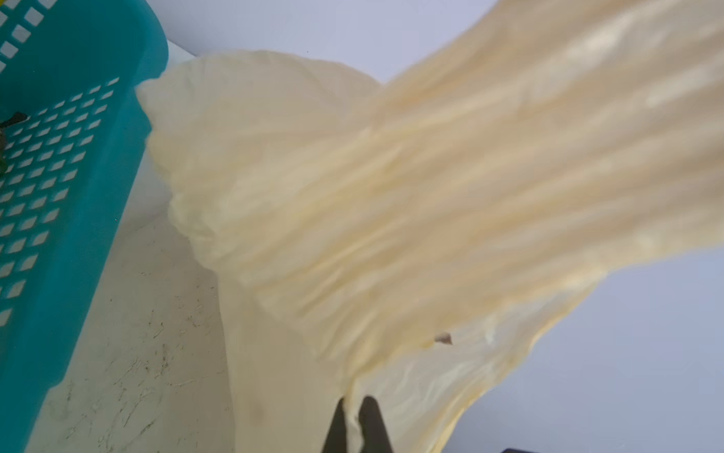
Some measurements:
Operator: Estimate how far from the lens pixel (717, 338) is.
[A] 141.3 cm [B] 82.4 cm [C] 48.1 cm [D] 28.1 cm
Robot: [C] 48.1 cm
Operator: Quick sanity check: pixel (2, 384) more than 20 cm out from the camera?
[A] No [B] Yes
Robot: [A] No
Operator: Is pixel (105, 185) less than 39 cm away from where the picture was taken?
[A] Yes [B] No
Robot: [A] Yes
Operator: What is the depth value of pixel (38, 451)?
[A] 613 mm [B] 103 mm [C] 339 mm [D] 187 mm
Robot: [D] 187 mm
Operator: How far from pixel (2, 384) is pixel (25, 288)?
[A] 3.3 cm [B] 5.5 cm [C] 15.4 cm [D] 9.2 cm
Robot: [A] 3.3 cm
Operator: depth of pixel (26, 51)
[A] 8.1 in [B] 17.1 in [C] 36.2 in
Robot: [A] 8.1 in
